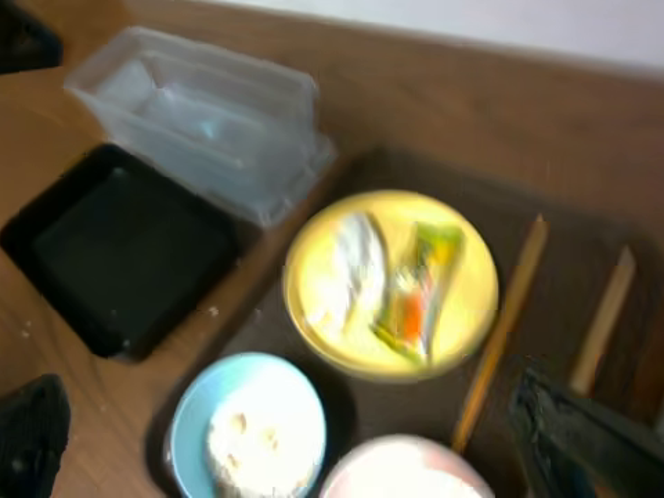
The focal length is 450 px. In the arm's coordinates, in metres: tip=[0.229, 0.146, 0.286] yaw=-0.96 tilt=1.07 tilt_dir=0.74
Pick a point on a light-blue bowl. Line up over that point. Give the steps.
Light-blue bowl: at (249, 371)
Where the gripper would land: below the picture
Error right in the picture ≈ -0.090 m
Error up in the picture ≈ 0.109 m
Picture right, in the arm's axes = (cos(yaw), sin(yaw)) = (cos(-0.96), sin(-0.96)) = (0.574, -0.819)
Picture up, in the arm's axes = (-sin(yaw), cos(yaw)) = (0.819, 0.574)
Move = error right × picture right + error up × picture up = -0.090 × (0.574, -0.819) + 0.109 × (0.819, 0.574) = (0.038, 0.136) m
Goal = tip + move = (0.229, 0.146) + (0.038, 0.136) = (0.267, 0.282) m
Distance to move = √(0.038² + 0.136²) = 0.141 m
Already lined up (within 0.02 m)? 0.141 ≥ 0.02, so no
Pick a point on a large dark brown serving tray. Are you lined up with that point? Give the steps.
Large dark brown serving tray: at (372, 410)
Where the gripper would land: below the picture
Error right in the picture ≈ 0.007 m
Error up in the picture ≈ 0.079 m
Picture right, in the arm's axes = (cos(yaw), sin(yaw)) = (cos(-0.96), sin(-0.96)) = (0.574, -0.819)
Picture up, in the arm's axes = (-sin(yaw), cos(yaw)) = (0.819, 0.574)
Move = error right × picture right + error up × picture up = 0.007 × (0.574, -0.819) + 0.079 × (0.819, 0.574) = (0.069, 0.040) m
Goal = tip + move = (0.229, 0.146) + (0.069, 0.040) = (0.298, 0.186) m
Distance to move = √(0.069² + 0.040²) = 0.080 m
Lined up (within 0.02 m)? 0.080 ≥ 0.02, so no
